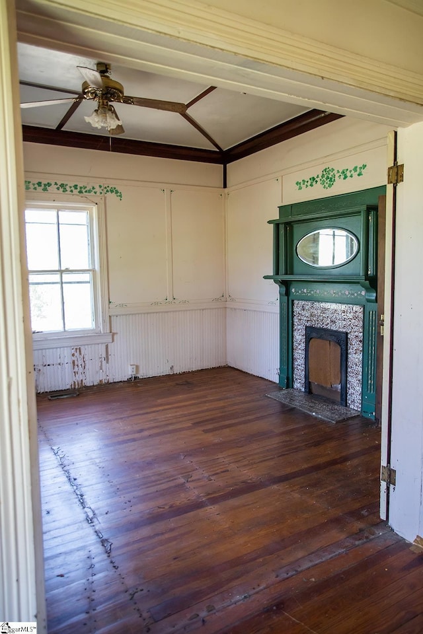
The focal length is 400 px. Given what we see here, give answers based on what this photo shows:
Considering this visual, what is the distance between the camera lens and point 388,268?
216cm

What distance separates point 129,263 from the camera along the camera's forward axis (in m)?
5.31

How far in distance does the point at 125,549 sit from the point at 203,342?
12.9ft

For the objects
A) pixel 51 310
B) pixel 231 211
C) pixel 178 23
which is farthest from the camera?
pixel 231 211

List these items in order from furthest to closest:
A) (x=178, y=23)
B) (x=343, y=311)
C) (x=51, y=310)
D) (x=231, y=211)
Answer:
(x=231, y=211)
(x=51, y=310)
(x=343, y=311)
(x=178, y=23)

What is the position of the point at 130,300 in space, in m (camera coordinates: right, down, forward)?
(-1.08, -0.22, 5.36)

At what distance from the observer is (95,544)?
2189 mm

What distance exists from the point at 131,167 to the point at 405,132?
154 inches

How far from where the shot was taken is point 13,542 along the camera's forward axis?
1030mm

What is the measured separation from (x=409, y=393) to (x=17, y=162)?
6.63 ft

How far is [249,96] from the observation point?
3.74 metres

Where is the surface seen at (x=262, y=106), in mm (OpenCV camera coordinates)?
(513, -2109, 4031)

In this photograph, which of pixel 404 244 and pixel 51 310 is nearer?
pixel 404 244

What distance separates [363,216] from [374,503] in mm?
2489

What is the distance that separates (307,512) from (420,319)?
4.33 ft

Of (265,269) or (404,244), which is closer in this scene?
(404,244)

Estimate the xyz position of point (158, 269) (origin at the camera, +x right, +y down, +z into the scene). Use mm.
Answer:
(-728, -647, 5508)

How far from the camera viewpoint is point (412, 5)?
67.2 inches

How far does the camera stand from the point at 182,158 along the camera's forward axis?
218 inches

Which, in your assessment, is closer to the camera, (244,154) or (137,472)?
(137,472)

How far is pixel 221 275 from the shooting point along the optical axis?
237 inches

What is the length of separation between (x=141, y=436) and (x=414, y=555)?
229cm

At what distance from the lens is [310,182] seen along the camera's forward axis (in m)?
4.45
